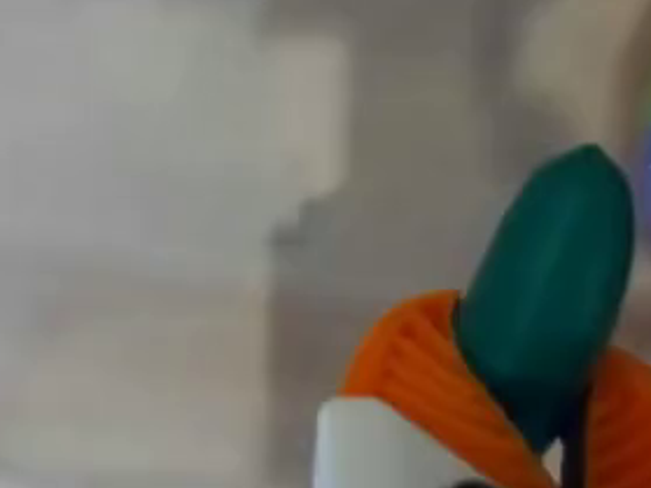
Is the spot at [505, 199] out past 20 cm from the camera? -> yes
Is the spot at [283, 265] out past 20 cm from the camera? -> yes
Is the spot at [409, 50] out past 20 cm from the camera? -> yes
Is the spot at [628, 96] out past 41 cm from the camera? -> no
Is the spot at [131, 358] out past 54 cm from the camera? -> no
Is the spot at [155, 337] out past 15 cm from the camera? -> yes
Estimate how far from the lens the spot at [80, 463] is. -> Its depth is about 32.7 cm.
